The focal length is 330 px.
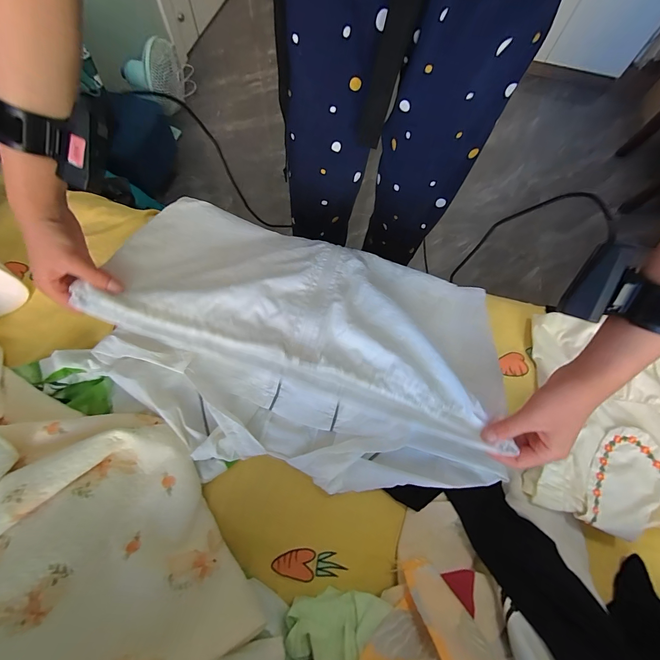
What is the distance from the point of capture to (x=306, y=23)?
0.405 metres

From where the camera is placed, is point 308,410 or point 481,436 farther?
point 308,410

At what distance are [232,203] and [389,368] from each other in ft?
3.421

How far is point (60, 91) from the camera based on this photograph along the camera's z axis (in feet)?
0.967

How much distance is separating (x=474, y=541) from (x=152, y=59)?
1513 millimetres

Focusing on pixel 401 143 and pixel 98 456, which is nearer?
pixel 98 456

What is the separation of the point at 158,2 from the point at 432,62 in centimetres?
156.8

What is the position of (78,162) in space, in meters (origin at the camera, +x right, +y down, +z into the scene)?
(-0.236, -0.157, 0.305)

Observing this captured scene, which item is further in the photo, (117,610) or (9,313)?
(9,313)

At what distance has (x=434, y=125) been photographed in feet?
1.608

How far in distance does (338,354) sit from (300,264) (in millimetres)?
147

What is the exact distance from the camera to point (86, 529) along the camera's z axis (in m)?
0.328

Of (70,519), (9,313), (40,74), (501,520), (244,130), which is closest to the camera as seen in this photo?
(40,74)

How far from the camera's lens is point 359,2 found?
1.228 ft

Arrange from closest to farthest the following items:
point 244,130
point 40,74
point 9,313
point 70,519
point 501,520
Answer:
point 40,74, point 70,519, point 501,520, point 9,313, point 244,130

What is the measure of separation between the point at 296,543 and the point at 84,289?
0.380 metres

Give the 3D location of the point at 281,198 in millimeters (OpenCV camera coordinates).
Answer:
(-182, -499, 1237)

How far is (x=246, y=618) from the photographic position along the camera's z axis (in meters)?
0.320

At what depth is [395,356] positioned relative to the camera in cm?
37.3

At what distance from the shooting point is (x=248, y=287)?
0.387 metres

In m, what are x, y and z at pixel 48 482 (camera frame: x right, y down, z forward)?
(-0.287, 0.156, 0.329)

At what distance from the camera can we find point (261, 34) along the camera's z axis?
1980mm

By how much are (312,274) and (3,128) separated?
0.315 metres
